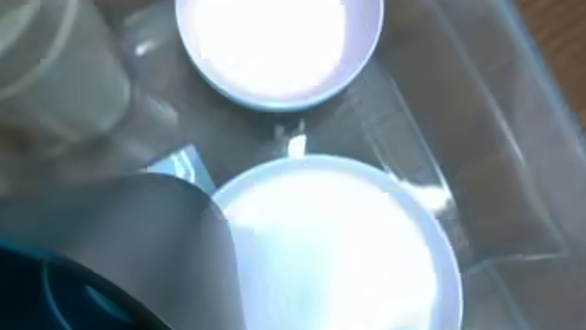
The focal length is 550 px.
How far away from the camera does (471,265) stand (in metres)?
0.395

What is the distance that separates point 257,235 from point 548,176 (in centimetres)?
17.4

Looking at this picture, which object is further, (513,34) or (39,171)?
(39,171)

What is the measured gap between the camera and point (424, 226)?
36.3 cm

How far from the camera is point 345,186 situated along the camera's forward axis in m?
0.357

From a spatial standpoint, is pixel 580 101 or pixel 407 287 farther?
pixel 580 101

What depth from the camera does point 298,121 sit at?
1.291 feet

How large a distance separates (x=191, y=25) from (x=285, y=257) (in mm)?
159

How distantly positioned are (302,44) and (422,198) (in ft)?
0.474

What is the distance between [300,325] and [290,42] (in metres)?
0.183

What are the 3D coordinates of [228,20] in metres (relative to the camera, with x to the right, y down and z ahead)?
(-0.040, -0.086, 0.333)

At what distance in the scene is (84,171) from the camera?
0.372m

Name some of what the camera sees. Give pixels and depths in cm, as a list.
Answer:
- bowl [280,0]: 33.6 cm
- plate [355,300]: 36.7 cm

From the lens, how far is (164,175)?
0.372 metres

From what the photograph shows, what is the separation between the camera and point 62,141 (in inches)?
13.88

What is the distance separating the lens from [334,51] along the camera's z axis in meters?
0.336

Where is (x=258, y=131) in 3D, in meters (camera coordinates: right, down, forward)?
(-0.025, -0.023, 0.390)

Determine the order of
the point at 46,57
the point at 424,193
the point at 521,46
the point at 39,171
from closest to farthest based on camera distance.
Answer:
1. the point at 46,57
2. the point at 521,46
3. the point at 39,171
4. the point at 424,193
